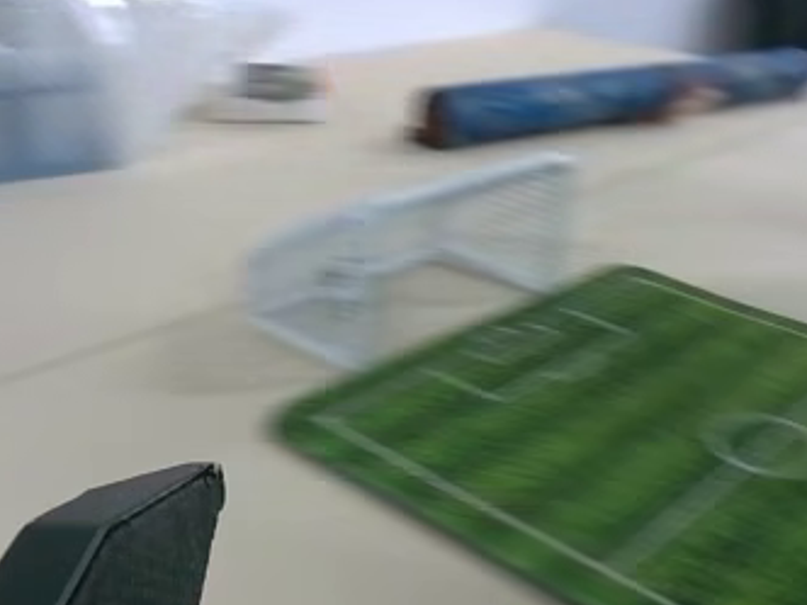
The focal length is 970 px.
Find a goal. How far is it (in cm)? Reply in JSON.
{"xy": [353, 266], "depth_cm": 30.8}
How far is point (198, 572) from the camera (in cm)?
9.6
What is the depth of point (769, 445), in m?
0.29
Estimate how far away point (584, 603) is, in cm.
22.4
